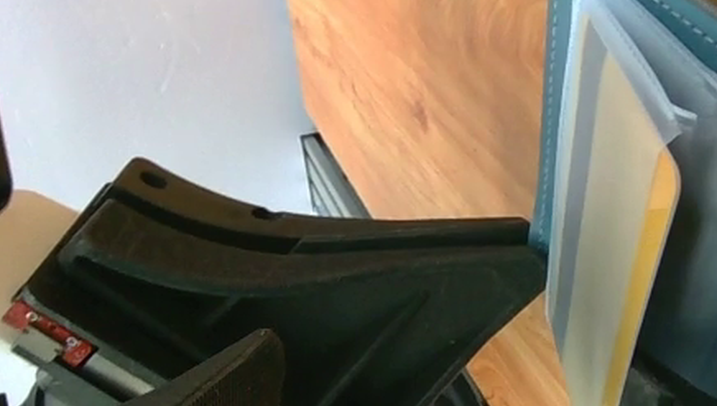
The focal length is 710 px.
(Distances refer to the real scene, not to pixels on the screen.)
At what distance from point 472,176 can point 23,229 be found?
0.150 meters

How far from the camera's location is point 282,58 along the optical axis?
67.9 cm

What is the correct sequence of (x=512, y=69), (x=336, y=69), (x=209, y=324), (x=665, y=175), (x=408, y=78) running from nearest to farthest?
1. (x=665, y=175)
2. (x=209, y=324)
3. (x=512, y=69)
4. (x=408, y=78)
5. (x=336, y=69)

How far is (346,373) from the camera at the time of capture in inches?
7.87

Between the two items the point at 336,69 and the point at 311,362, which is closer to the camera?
the point at 311,362

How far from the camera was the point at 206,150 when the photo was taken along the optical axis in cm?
70.2

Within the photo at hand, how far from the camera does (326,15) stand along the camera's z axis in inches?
18.87

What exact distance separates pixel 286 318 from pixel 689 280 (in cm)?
11.5

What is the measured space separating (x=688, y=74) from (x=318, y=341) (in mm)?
128

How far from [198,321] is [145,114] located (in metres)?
0.517

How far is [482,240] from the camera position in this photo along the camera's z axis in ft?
0.644

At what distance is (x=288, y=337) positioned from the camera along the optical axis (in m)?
0.196

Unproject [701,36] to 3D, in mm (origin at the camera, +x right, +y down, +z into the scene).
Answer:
(52, -26, 104)

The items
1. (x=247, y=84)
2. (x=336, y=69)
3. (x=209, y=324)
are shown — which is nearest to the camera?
(x=209, y=324)

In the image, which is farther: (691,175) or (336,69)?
(336,69)

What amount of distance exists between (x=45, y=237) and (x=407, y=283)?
9.8cm

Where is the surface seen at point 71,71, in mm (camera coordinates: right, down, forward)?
(-237, -109, 644)

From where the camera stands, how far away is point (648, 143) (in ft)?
0.318

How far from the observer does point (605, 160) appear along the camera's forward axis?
116 millimetres

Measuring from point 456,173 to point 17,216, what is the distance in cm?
15.7

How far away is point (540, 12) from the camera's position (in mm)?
191

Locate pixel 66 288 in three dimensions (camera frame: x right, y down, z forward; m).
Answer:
(-0.070, 0.021, 0.184)

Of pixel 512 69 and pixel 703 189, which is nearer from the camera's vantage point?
pixel 703 189
